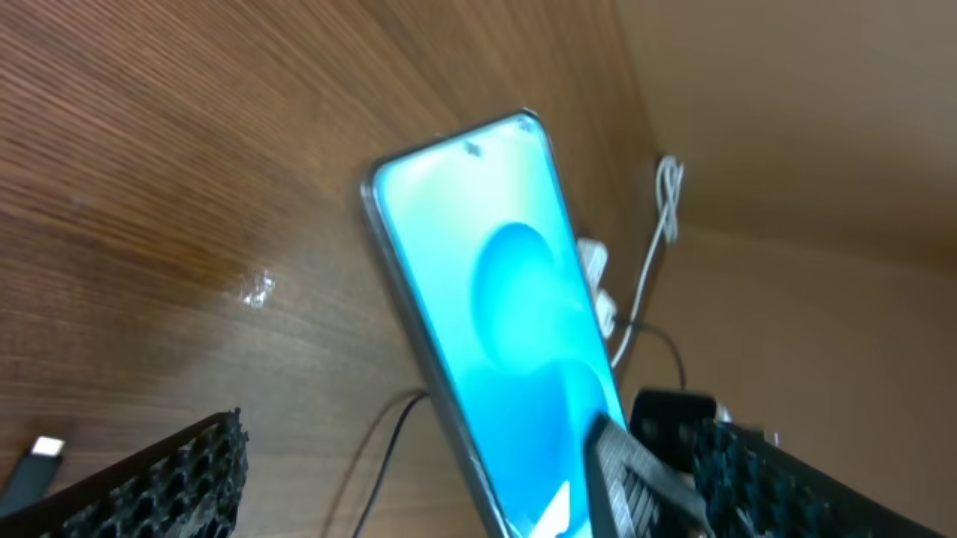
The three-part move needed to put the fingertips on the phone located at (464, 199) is 0.003 m to the left, 0.038 m up and 0.036 m forward.
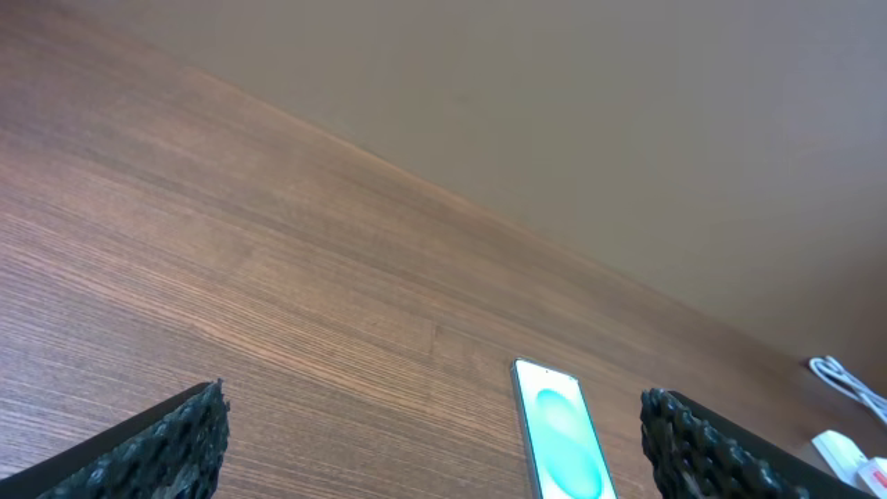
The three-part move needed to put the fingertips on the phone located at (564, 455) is 0.089 m to the right, 0.210 m down and 0.161 m forward.
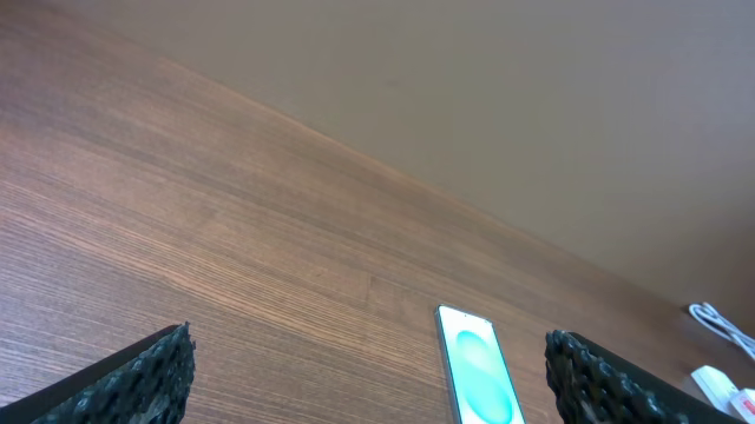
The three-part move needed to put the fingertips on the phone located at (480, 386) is 0.089 m to the right, 0.210 m down and 0.161 m forward.
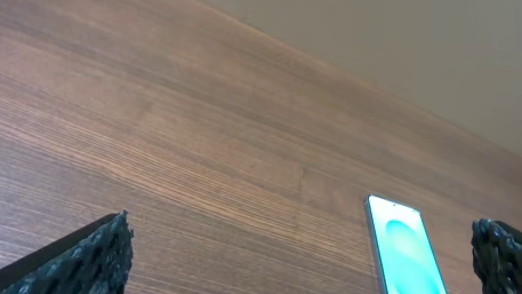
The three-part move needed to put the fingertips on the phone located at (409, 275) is 0.090 m to the right, 0.212 m down and 0.161 m forward.
